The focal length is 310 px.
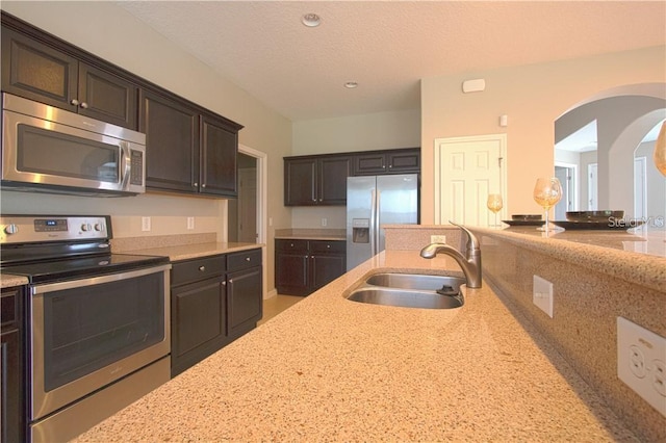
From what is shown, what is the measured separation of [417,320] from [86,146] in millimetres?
1930

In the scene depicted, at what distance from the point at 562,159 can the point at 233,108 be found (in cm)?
646

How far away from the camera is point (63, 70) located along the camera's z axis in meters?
1.63

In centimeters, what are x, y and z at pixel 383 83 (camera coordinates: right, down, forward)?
(61, -166, 374)

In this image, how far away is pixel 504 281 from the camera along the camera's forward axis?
3.44 ft

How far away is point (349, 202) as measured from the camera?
4.18 m

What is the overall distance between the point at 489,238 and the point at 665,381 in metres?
1.09

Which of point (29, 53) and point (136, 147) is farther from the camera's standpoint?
point (136, 147)

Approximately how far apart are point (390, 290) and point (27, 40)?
206 centimetres

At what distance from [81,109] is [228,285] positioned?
4.87 ft

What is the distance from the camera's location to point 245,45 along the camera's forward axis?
9.43 ft

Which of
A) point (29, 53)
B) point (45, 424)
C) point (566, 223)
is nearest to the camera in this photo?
point (566, 223)

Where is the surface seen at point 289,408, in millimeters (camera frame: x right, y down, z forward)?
(-60, 259, 430)

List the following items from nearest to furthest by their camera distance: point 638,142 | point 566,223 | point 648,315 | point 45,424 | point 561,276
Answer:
point 648,315 → point 561,276 → point 566,223 → point 45,424 → point 638,142

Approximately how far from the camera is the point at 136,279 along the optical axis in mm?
1688

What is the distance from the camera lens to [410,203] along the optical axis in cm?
390

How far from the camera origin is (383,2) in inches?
92.4

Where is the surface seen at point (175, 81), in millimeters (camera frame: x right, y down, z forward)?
(-1430, -1270, 2812)

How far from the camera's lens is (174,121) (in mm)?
2307

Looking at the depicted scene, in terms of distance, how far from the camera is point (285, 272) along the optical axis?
450 cm

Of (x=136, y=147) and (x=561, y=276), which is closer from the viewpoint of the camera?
(x=561, y=276)

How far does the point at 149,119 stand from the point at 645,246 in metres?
2.50

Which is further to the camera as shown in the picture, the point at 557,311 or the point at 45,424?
the point at 45,424
